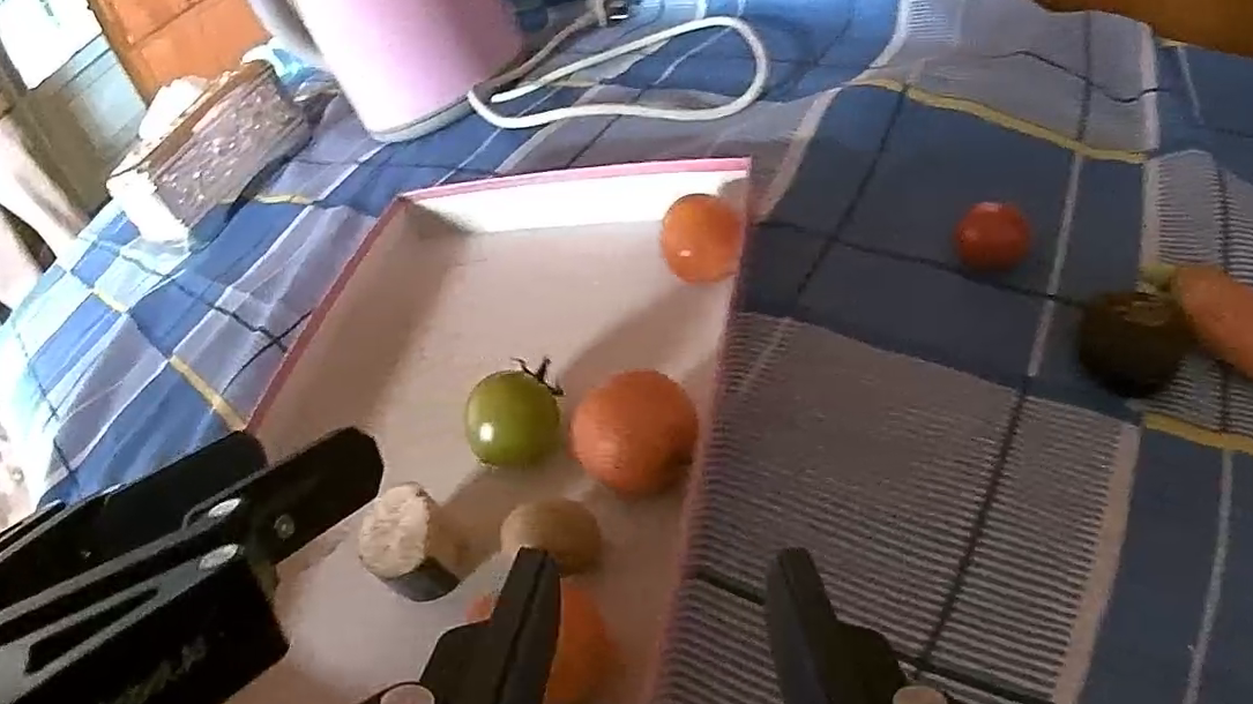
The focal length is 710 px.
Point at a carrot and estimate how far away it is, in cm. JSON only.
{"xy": [1231, 320], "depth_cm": 18.9}
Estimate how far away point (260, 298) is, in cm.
39.5
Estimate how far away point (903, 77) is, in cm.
32.9
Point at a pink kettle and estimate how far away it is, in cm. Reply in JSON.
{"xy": [403, 13], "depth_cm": 42.0}
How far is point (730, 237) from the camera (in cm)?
26.5
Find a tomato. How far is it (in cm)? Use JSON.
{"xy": [513, 409], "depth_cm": 22.6}
